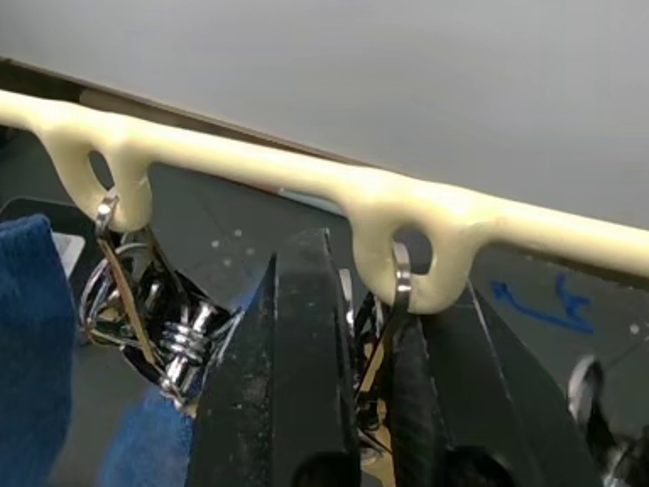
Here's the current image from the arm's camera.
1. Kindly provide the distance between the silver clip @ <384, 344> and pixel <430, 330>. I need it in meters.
0.008 meters
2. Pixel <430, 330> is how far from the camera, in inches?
3.0 inches
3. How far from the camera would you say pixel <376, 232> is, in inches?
3.1 inches
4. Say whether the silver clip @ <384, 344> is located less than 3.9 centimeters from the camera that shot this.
No
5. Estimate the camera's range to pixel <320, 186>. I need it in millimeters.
79 millimeters
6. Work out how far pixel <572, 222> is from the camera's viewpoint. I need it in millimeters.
75 millimeters
